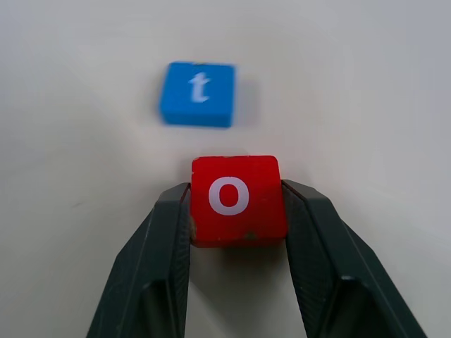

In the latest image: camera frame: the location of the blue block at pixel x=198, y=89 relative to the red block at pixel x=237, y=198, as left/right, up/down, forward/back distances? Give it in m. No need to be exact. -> left by 0.01 m, then up by 0.04 m, then forward by 0.02 m
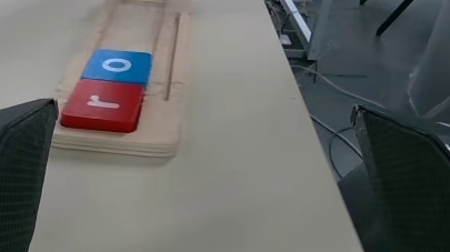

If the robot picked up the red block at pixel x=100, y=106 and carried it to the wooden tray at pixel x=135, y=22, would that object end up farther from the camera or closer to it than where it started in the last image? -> farther
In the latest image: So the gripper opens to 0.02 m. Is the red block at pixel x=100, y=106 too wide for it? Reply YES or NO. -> YES
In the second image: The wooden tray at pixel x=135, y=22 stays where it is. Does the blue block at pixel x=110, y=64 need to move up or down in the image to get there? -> up
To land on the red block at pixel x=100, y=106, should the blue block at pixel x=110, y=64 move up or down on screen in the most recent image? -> down
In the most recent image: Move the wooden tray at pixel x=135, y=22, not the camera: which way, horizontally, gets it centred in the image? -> right
